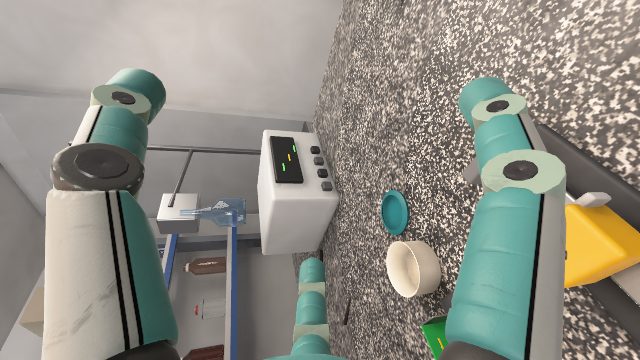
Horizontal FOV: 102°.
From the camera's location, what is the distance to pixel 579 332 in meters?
0.315

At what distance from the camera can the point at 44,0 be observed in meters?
1.447

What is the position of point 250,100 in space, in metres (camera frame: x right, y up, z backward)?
(-0.574, 0.657, -2.134)

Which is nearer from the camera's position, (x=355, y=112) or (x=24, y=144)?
(x=355, y=112)

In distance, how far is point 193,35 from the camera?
1.720 m

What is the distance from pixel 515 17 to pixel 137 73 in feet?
1.684

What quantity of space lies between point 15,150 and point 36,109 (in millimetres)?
603

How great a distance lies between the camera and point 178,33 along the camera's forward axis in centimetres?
169.4

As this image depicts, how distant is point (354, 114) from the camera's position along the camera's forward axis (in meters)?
0.909

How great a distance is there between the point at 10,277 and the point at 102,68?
77.76 inches

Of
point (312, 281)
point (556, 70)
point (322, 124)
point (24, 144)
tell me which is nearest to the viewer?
point (312, 281)

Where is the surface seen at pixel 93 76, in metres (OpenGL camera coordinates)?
(-1.548, 0.707, -1.765)

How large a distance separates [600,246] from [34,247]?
12.144 feet

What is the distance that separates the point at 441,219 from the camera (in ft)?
1.724

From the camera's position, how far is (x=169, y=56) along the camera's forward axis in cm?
177.8

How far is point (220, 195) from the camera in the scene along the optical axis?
105.42 inches

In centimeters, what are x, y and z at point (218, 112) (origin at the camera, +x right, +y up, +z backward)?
(-79.9, 53.2, -203.4)

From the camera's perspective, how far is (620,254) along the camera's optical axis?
0.221 m

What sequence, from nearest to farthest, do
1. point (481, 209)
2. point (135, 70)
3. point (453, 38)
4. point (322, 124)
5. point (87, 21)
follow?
point (481, 209)
point (135, 70)
point (453, 38)
point (322, 124)
point (87, 21)

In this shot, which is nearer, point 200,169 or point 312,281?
point 312,281

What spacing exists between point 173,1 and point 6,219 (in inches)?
88.87

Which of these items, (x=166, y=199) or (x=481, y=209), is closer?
(x=481, y=209)

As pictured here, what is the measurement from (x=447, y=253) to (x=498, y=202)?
51.2cm
